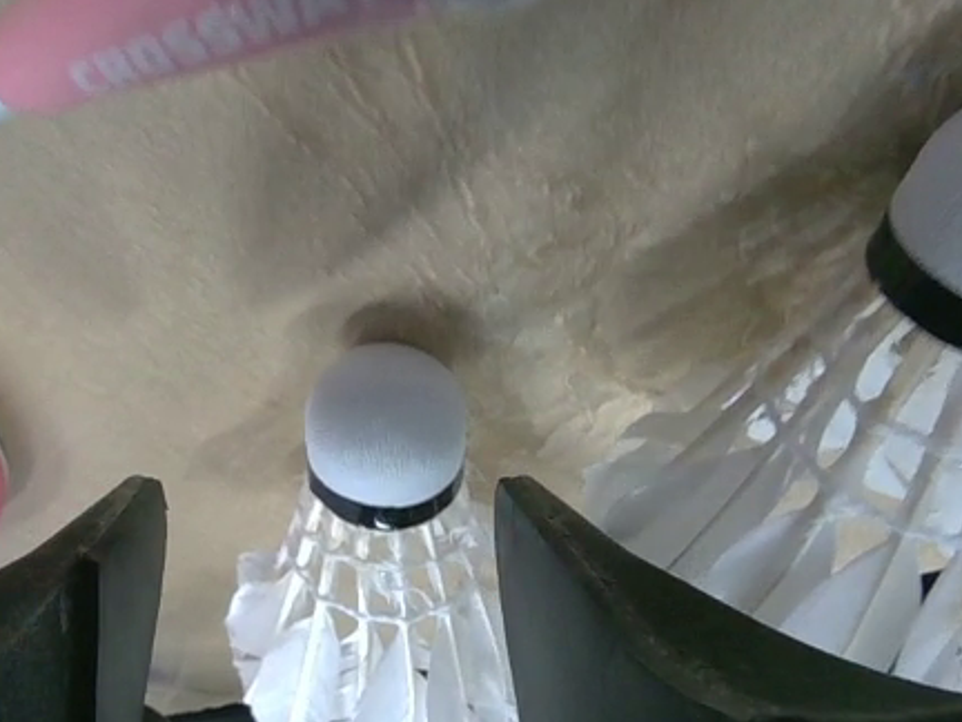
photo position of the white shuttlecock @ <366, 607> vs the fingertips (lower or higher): lower
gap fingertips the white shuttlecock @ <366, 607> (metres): 0.031
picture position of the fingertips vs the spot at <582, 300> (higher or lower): lower
